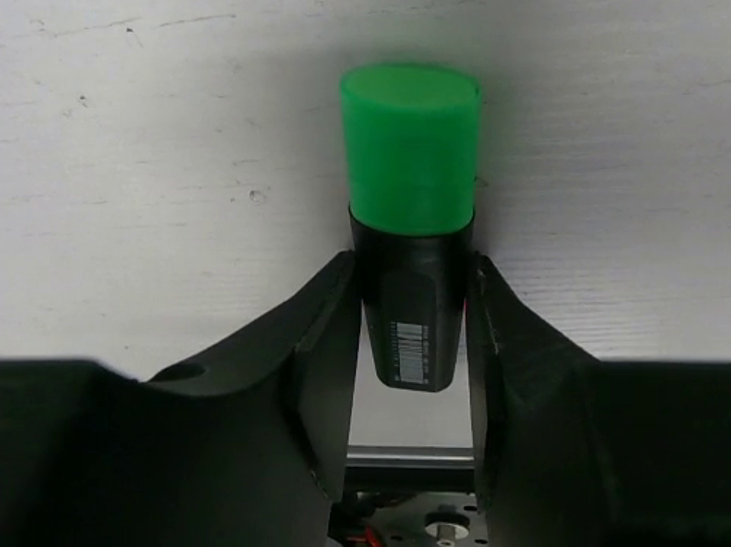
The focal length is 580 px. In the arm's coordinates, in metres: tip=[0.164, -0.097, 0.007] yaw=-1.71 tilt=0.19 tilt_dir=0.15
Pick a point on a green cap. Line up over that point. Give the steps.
Green cap: pixel (410, 146)
Going straight down, the gripper lands at: (414, 266)
Offset right in the picture ≈ 0.002 m
Offset up in the picture ≈ 0.047 m
Picture right, in the arm's axes = (cos(yaw), sin(yaw)) = (cos(-1.71), sin(-1.71)) = (-0.139, -0.990)
Picture up, in the arm's axes = (-sin(yaw), cos(yaw)) = (0.990, -0.139)
Move = offset right × picture right + offset up × picture up = 0.002 × (-0.139, -0.990) + 0.047 × (0.990, -0.139) = (0.046, -0.009) m
New position = tip + move = (0.164, -0.097) + (0.046, -0.009) = (0.210, -0.106) m
Length of the move = √(0.046² + (-0.009)²) = 0.047 m
Lined up to begin with (within 0.02 m)? 0.047 ≥ 0.02, so no
